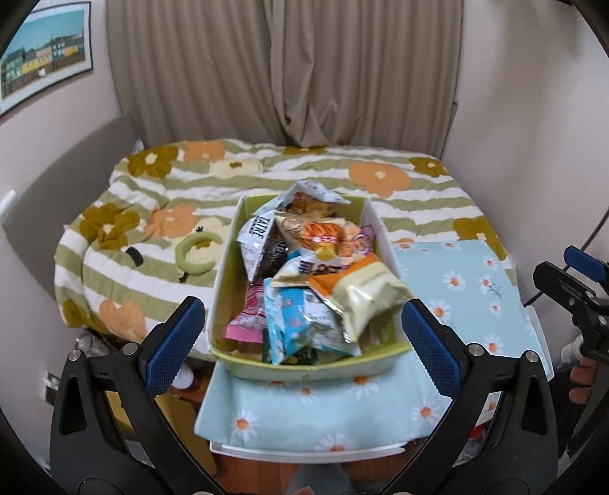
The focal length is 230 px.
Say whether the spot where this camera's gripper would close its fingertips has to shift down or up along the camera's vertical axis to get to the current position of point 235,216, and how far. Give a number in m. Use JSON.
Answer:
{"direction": "up", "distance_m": 0.066}

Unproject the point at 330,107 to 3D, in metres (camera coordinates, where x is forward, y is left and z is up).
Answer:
(1.230, -0.164, 0.752)

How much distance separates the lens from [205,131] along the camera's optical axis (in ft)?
4.031

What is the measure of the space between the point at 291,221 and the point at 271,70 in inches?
43.76

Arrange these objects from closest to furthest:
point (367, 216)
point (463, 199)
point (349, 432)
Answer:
point (349, 432) → point (367, 216) → point (463, 199)

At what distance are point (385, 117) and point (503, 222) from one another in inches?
37.79

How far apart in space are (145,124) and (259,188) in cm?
92.4

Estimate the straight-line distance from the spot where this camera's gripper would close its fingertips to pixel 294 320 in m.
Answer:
0.159

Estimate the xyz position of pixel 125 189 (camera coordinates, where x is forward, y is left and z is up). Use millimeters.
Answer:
(832, 816, 206)

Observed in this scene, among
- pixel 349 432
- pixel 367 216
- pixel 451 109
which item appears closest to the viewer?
pixel 349 432

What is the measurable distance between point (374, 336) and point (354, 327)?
0.141 meters

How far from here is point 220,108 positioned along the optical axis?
3.757 feet

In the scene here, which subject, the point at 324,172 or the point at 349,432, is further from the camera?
the point at 324,172

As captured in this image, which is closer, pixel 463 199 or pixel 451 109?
pixel 463 199

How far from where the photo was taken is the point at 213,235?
2.675 ft

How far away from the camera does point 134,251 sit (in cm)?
71.8

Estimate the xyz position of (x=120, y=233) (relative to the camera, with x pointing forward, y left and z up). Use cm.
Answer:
(74.0, 74.2, 0.2)

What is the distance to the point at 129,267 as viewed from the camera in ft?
2.204

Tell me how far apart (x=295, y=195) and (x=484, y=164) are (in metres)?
1.257

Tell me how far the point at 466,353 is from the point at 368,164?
1.160m

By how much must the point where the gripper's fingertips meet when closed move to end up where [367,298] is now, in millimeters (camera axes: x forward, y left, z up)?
(118, -73, -36)

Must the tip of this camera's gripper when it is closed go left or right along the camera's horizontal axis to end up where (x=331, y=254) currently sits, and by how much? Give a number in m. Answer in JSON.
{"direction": "right", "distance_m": 0.036}

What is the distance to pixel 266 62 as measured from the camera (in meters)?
1.002

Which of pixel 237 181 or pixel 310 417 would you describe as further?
pixel 237 181

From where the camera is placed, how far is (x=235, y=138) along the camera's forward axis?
4.221ft

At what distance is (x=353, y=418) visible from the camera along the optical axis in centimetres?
26.4

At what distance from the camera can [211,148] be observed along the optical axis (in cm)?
119.2
